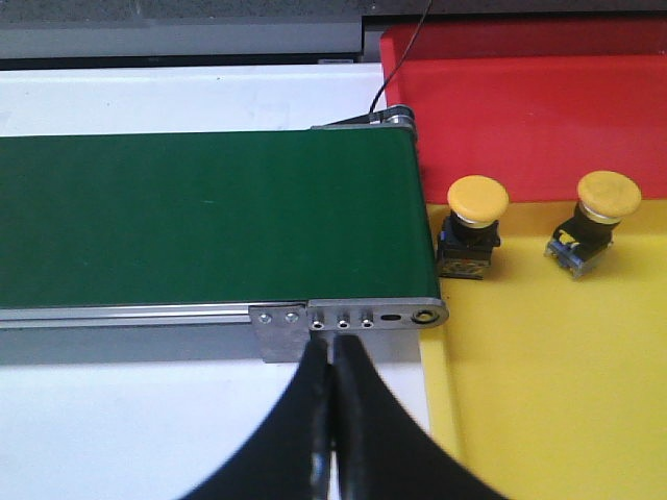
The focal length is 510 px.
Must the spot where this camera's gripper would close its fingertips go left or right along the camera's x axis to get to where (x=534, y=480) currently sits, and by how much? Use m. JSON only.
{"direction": "right", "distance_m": 0.111}

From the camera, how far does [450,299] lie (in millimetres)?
367

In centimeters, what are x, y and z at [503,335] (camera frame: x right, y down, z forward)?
(11.7, 6.6, 34.8)

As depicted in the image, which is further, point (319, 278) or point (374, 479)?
point (319, 278)

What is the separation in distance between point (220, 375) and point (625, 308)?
0.919ft

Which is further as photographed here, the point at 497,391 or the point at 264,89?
the point at 264,89

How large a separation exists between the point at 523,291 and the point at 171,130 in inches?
13.77

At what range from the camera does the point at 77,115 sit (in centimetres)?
51.9

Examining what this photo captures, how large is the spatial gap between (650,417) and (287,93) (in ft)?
1.358

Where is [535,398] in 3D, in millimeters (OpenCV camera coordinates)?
(127, 99, 320)

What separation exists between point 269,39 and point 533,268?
35.7cm

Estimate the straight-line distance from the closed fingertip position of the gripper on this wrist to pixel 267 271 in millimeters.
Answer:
193

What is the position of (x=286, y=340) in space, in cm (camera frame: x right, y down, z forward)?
(-2.7, 6.3, 31.7)

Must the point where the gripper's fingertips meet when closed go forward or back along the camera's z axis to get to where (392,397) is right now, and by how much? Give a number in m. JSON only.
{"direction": "back", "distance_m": 0.030}

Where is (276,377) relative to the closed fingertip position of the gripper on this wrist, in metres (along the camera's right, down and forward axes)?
(-0.038, 0.060, 0.220)

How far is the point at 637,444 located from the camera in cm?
30.0

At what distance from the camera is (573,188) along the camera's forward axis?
1.420 ft

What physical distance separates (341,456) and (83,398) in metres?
0.298

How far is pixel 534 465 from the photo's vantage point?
296 millimetres

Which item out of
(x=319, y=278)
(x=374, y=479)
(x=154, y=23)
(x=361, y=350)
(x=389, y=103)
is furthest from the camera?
(x=154, y=23)

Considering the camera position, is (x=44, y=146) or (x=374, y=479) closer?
(x=374, y=479)

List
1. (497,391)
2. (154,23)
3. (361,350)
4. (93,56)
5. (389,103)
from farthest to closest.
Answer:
(93,56) > (154,23) > (389,103) > (497,391) > (361,350)

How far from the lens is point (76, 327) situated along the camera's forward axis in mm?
304

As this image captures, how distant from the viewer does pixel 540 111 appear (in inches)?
19.61

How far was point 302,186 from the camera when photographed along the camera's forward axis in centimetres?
34.7

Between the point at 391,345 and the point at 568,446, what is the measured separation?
4.67 inches

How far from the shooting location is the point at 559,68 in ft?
1.769
